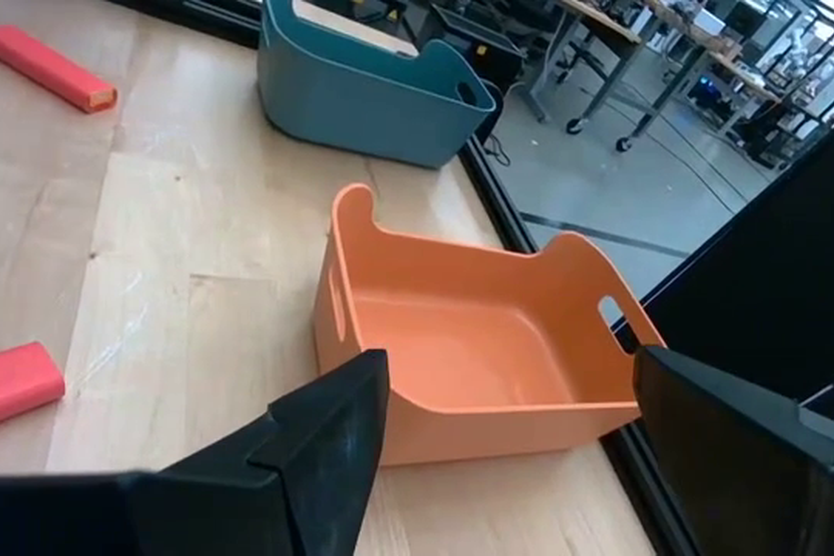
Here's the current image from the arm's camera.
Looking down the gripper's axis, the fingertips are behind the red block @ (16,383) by 6.7 cm.
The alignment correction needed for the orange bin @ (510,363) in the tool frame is 2.2 cm right and 12.2 cm down.
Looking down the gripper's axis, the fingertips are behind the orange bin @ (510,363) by 21.1 cm.
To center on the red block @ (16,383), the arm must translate left.
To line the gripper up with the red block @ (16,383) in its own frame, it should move 18.3 cm left and 4.8 cm down.
